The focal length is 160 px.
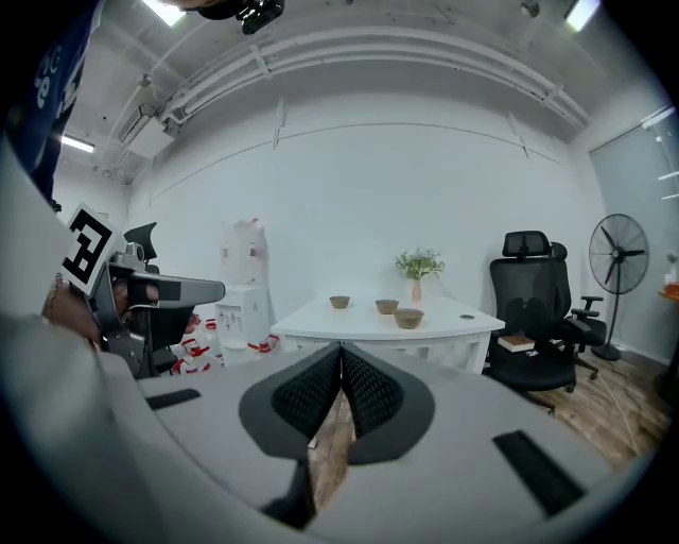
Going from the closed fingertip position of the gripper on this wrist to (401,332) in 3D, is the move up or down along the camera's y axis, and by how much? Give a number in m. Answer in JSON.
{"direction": "down", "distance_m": 0.172}

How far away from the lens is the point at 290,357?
0.277ft

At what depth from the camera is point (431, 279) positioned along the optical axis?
104.1 cm

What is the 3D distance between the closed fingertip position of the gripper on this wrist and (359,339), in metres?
0.463

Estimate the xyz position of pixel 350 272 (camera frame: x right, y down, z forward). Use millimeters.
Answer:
(52, 39, 1125)

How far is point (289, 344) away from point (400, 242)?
918 mm

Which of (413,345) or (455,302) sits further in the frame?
(455,302)

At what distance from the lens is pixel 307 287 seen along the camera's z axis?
1.171 metres

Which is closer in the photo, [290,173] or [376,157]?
[376,157]

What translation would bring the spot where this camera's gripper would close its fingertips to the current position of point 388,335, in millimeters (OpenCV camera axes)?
(161, 178, 400)

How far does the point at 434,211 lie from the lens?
3.388 ft

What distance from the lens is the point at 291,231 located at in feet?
3.899

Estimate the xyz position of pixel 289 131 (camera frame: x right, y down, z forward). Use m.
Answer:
(-0.511, -1.279, 1.202)

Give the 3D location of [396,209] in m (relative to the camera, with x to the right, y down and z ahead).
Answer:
(0.376, -0.406, 1.074)

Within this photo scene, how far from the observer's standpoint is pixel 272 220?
1.214 m

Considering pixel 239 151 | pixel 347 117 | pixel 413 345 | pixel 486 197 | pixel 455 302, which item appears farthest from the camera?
pixel 239 151

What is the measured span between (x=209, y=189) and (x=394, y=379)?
214.8 cm

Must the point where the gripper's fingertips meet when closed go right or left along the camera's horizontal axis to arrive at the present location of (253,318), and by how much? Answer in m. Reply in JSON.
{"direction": "left", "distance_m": 0.620}

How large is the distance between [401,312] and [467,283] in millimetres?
817

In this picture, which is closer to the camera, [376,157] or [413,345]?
[413,345]

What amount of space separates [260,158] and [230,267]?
1.051 metres

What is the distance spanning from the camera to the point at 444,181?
3.335 feet

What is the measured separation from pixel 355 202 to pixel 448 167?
80.3cm

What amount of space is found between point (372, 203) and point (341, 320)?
84.2 cm

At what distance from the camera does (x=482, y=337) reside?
0.467 m

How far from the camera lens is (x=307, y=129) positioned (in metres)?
1.175

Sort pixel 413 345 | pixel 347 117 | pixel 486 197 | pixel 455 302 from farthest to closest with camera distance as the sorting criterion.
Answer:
pixel 347 117 > pixel 486 197 > pixel 455 302 > pixel 413 345
